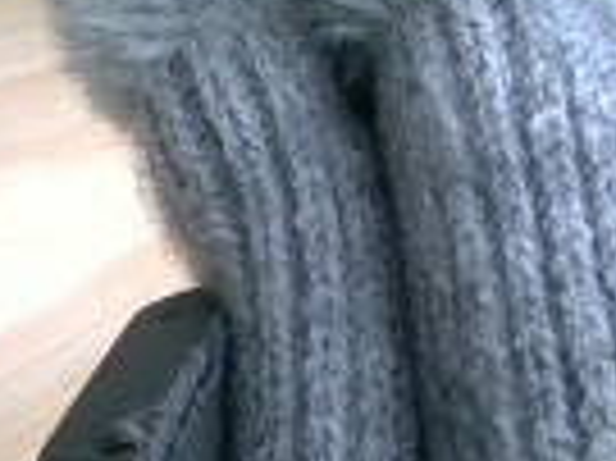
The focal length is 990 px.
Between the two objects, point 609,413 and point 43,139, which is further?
point 43,139

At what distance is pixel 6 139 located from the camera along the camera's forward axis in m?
0.302

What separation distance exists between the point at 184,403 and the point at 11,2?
0.919 feet

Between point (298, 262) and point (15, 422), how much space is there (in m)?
0.188

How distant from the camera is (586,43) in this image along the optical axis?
3.29 inches

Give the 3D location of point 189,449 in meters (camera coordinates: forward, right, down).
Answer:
(0.077, -0.009, 0.017)

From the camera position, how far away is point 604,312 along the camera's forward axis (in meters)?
0.078

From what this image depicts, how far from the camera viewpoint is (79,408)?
0.077 meters

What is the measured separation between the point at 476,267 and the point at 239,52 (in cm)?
3.0

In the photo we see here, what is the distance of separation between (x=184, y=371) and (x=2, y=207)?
22.1 centimetres

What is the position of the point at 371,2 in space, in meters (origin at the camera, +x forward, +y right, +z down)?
(0.089, 0.006, -0.020)

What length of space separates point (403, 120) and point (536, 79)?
1.2 cm

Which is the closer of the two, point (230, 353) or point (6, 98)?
point (230, 353)

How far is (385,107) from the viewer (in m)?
0.089

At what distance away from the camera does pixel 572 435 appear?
0.250 feet

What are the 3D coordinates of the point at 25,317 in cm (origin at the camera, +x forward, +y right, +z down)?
(27.3, -7.5, 2.4)

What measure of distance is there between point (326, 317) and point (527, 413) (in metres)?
0.020

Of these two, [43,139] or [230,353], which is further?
[43,139]

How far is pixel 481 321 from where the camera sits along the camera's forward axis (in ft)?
0.261

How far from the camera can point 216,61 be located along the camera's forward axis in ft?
0.303

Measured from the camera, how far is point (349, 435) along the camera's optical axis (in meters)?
0.085
